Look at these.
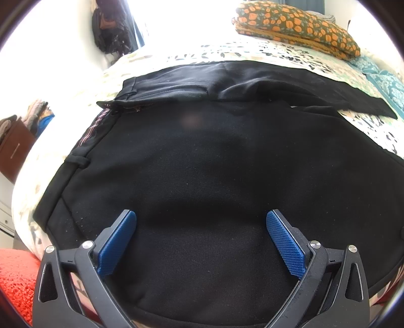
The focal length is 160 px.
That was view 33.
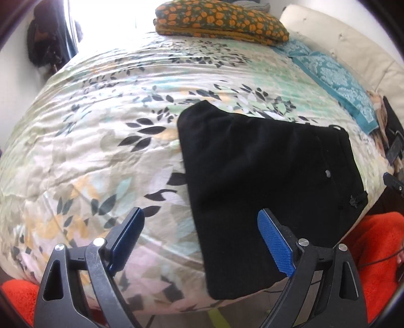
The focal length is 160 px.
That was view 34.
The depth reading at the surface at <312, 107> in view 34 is 39.4 centimetres.
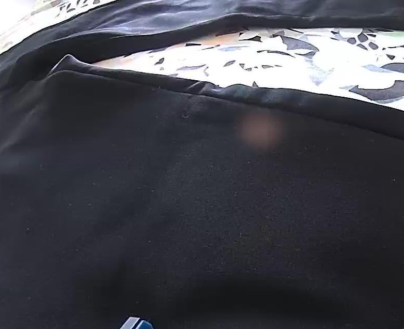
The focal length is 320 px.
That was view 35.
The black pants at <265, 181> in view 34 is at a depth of 17.1 centimetres.
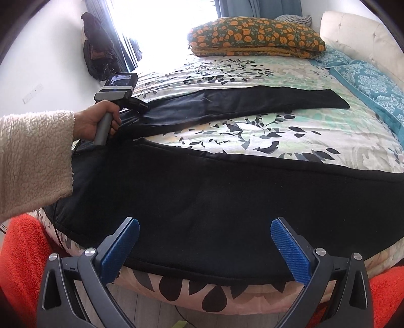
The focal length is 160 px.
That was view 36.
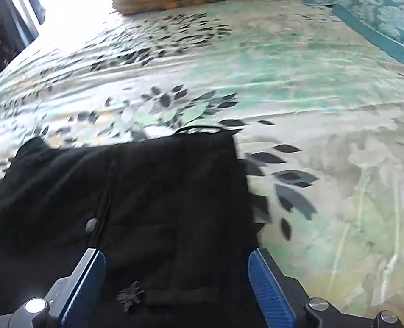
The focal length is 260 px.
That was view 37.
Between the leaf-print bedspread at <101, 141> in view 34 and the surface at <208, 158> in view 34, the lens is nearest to the surface at <208, 158> in view 34.
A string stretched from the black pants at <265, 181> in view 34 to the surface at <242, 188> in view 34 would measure 3.1 centimetres.
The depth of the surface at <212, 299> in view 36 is 13.3 centimetres.
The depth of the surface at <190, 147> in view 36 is 27.4 centimetres.
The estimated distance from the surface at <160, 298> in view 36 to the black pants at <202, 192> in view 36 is 16.0 centimetres.
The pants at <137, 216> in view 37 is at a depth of 20.1 centimetres.
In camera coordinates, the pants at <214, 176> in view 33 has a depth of 11.6 centimetres.
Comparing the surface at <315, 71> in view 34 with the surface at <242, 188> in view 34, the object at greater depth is the surface at <315, 71> in view 34.
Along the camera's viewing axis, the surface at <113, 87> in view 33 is 34.1 centimetres out.
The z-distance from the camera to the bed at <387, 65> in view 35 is 19.2 centimetres.
